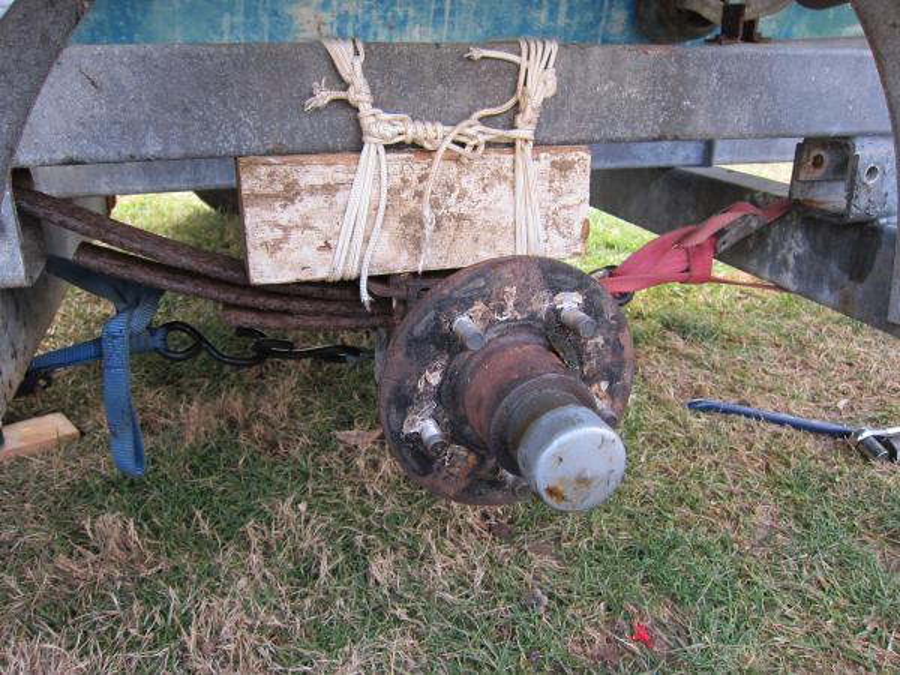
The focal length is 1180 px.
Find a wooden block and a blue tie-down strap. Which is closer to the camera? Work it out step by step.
Wooden block: at (456, 204), depth ≈ 78.9 cm
Blue tie-down strap: at (111, 353), depth ≈ 90.1 cm
Compare the depths: 78.9 < 90.1
Closer: wooden block
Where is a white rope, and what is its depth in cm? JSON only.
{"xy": [440, 144], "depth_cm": 76.7}
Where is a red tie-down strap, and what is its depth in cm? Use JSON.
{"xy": [686, 252], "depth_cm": 98.0}
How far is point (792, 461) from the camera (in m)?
1.120
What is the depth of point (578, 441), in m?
0.683
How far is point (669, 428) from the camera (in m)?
1.174
